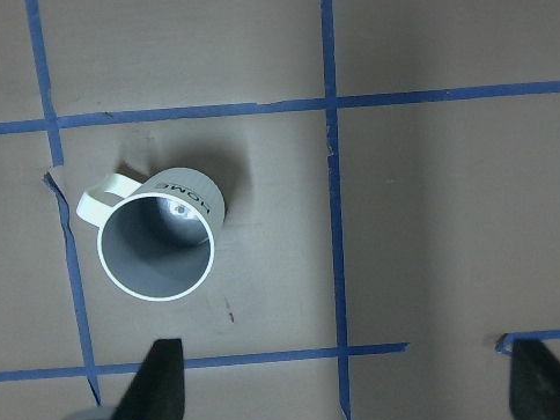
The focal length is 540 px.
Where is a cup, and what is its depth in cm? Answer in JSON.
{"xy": [157, 235], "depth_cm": 47.6}
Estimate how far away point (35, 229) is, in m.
0.48
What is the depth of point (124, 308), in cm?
49.9
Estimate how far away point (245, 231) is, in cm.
48.6
